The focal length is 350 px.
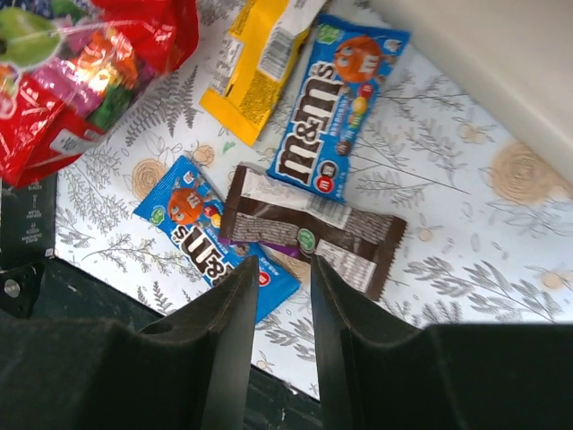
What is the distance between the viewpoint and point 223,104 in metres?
0.264

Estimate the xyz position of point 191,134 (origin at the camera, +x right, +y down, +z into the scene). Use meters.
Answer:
(-0.080, -0.070, 0.292)

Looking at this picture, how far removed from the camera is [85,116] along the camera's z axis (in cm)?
20.1

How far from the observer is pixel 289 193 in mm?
258

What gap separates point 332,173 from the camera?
244 millimetres

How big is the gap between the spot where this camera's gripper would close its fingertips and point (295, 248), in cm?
12.5

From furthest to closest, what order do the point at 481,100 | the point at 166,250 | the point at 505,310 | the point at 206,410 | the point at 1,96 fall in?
the point at 166,250, the point at 505,310, the point at 481,100, the point at 1,96, the point at 206,410

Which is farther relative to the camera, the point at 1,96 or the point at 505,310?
the point at 505,310

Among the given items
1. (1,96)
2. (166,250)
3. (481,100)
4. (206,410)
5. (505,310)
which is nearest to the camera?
(206,410)

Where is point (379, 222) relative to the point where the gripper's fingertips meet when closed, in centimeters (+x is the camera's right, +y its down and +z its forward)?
(6.8, -1.6, 10.4)

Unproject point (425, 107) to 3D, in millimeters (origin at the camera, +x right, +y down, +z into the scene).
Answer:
(97, -77, 244)

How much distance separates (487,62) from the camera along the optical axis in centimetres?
20.5

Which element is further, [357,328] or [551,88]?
[551,88]

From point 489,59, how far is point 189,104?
21.6cm

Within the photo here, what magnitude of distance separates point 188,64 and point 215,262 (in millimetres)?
162

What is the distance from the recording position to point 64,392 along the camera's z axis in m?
0.031

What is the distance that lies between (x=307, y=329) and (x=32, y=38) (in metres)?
0.266

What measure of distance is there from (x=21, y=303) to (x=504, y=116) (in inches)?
18.58

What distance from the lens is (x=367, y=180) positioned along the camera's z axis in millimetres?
262

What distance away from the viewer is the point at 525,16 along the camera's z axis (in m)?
0.201

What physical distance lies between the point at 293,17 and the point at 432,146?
129 millimetres

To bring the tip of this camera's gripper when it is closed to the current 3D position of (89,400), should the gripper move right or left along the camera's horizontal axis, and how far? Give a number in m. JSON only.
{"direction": "left", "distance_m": 0.016}

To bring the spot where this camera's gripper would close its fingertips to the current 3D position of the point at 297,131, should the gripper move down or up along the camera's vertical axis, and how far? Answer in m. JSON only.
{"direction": "up", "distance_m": 0.080}

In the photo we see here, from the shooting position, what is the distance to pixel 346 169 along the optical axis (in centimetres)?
24.6

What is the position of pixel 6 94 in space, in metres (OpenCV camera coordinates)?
(-0.154, -0.068, 0.191)

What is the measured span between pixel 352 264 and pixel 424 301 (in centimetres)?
6.6

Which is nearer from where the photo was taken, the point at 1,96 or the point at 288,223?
the point at 1,96
